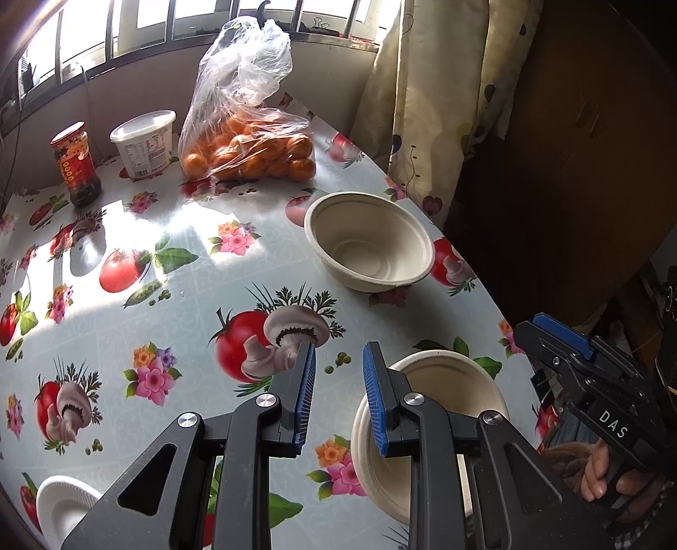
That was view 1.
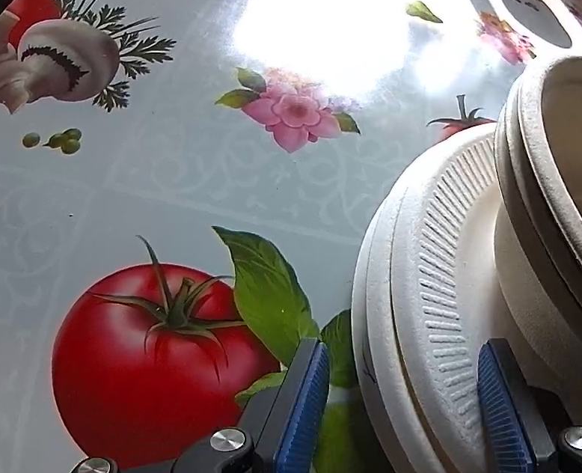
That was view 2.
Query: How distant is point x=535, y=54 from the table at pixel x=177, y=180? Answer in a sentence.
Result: The distance from the table at pixel x=177, y=180 to point x=535, y=54 is 25.1 centimetres.
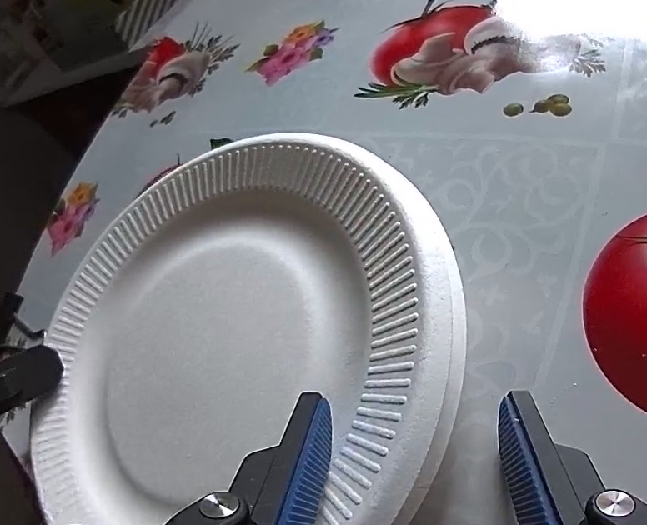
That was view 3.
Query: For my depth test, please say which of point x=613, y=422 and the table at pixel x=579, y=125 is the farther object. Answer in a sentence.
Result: Of point x=613, y=422 and the table at pixel x=579, y=125, the one farther from the camera is the table at pixel x=579, y=125.
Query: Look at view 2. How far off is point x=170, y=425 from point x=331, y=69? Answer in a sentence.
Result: The vector from point x=331, y=69 to point x=170, y=425 has a length of 16.4 centimetres.
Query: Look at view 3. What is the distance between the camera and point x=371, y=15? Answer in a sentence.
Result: The depth at point x=371, y=15 is 26.7 centimetres.
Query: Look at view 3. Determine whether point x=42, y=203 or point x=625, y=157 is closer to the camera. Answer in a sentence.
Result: Between point x=42, y=203 and point x=625, y=157, the one more in the foreground is point x=625, y=157.
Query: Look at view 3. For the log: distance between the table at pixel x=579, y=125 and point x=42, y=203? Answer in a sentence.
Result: The distance of the table at pixel x=579, y=125 from point x=42, y=203 is about 112.3 centimetres.
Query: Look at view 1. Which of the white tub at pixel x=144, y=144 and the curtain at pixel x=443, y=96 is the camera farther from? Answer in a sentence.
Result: When the white tub at pixel x=144, y=144 and the curtain at pixel x=443, y=96 are compared by camera distance, the farther is the curtain.
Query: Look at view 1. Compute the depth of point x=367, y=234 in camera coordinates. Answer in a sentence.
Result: Point x=367, y=234 appears at a camera distance of 29.7 centimetres.
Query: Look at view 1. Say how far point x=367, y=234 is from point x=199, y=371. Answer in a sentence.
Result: Point x=367, y=234 and point x=199, y=371 sit about 22.8 centimetres from each other.
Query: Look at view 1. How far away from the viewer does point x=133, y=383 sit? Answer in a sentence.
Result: Relative to the camera, point x=133, y=383 sits at a depth of 16.2 centimetres.
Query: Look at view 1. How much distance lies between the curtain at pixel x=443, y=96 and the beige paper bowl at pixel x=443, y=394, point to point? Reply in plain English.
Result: Straight-line distance, the curtain at pixel x=443, y=96 to the beige paper bowl at pixel x=443, y=394: 48.5 centimetres.
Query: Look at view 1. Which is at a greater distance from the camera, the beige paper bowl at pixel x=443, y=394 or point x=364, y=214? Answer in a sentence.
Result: Comparing how far the beige paper bowl at pixel x=443, y=394 and point x=364, y=214 are from the camera, the farther is point x=364, y=214.
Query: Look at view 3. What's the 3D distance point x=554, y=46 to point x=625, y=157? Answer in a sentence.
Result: Point x=554, y=46 and point x=625, y=157 are 7.1 centimetres apart.
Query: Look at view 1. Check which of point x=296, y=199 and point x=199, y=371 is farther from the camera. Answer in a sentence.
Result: Seen from the camera, of point x=296, y=199 and point x=199, y=371 the further one is point x=296, y=199.
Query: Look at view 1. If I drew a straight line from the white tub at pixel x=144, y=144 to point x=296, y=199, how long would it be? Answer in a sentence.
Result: The estimated distance from point x=296, y=199 to the white tub at pixel x=144, y=144 is 26.2 centimetres.
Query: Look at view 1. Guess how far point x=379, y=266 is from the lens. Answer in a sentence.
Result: Seen from the camera, point x=379, y=266 lies at a depth of 28.8 centimetres.
